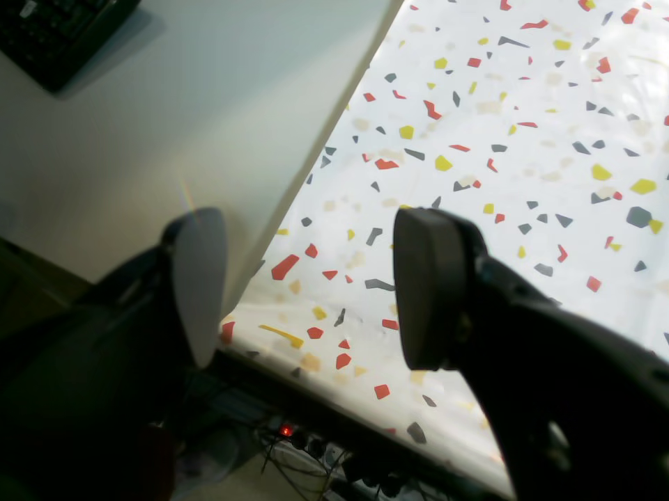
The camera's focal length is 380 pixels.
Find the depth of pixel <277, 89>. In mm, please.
324 mm from the camera.
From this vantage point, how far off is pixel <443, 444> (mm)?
That's 201 mm.
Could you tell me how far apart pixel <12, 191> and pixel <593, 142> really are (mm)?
Roughly 467 mm.
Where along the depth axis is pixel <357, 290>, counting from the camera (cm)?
Looks like 24.9 cm.
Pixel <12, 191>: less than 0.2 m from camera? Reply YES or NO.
NO
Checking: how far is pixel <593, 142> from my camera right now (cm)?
That's 27.0 cm.
